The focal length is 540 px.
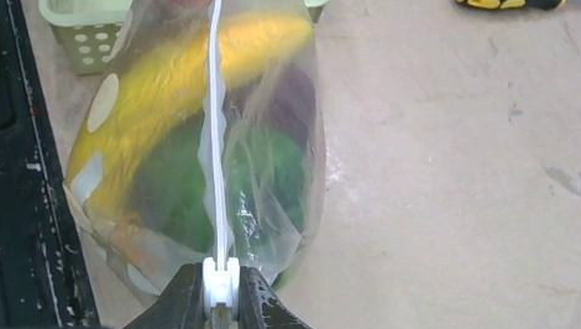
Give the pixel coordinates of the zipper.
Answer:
(214, 64)

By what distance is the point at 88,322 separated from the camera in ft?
1.145

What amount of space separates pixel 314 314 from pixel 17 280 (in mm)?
204

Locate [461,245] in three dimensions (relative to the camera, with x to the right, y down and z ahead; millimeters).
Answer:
(126, 60, 418)

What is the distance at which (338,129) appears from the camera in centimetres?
44.2

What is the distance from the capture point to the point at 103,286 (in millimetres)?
362

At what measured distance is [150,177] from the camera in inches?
8.68

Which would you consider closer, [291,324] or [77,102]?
[291,324]

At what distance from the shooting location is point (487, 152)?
1.497ft

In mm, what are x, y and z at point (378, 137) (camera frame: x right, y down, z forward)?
(70, -22, 445)

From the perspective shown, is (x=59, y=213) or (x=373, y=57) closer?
(x=59, y=213)

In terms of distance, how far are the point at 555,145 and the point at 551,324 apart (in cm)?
14.9

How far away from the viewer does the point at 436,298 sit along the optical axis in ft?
1.305

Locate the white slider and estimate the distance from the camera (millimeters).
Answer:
(220,278), 134 millimeters

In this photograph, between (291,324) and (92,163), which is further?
(92,163)

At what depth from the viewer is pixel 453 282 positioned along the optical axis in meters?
0.405

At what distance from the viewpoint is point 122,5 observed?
45.7 cm

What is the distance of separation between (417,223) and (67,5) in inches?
12.70

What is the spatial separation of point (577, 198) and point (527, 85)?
10.6 cm
